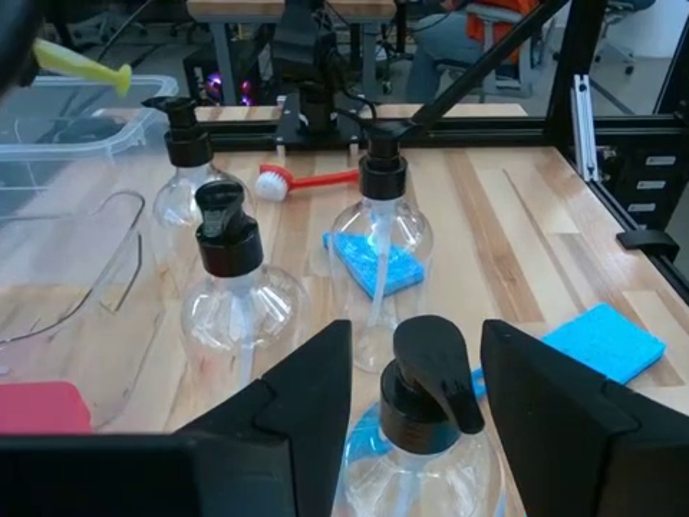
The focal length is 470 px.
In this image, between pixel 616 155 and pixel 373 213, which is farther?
pixel 616 155

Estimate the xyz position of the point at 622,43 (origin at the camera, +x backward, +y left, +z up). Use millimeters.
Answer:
(-3355, -2103, 1626)

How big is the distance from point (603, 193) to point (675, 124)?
0.248 metres

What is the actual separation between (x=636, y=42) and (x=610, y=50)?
0.179 metres

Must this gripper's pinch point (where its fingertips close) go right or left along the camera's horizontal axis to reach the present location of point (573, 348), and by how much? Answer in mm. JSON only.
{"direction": "right", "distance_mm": 164}

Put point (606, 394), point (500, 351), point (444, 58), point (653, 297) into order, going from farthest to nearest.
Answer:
point (444, 58) → point (653, 297) → point (500, 351) → point (606, 394)

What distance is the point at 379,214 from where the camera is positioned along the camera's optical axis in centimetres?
29.6

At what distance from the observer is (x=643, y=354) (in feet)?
1.135

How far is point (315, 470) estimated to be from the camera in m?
0.071

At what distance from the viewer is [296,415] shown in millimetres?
64

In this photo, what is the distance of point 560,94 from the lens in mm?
637

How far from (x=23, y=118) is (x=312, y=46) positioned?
0.340 m

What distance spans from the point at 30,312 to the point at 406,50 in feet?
11.159

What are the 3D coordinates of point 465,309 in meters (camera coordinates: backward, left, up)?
(-0.417, -0.111, -0.046)

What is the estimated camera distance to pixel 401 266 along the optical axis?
1.007ft

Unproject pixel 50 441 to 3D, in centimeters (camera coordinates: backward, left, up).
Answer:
(-3.7, 2.2, -1.4)

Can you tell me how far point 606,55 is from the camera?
3452 mm

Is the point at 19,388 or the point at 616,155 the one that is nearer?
the point at 19,388

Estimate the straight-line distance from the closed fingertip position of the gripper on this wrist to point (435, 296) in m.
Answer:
0.331

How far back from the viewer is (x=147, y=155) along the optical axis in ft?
1.425

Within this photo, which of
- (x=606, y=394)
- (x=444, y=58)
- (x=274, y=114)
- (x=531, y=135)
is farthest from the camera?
(x=444, y=58)

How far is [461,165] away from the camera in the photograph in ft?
2.110

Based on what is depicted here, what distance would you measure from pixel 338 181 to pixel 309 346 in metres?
0.530

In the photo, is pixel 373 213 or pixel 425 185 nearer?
pixel 373 213

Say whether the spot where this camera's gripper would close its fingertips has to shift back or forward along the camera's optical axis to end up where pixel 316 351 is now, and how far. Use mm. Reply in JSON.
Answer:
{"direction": "back", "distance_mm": 21}

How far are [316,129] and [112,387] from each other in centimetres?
45.0

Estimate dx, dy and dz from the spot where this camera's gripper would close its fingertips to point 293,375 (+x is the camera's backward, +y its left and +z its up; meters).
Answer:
(0.032, 0.026, 0.001)
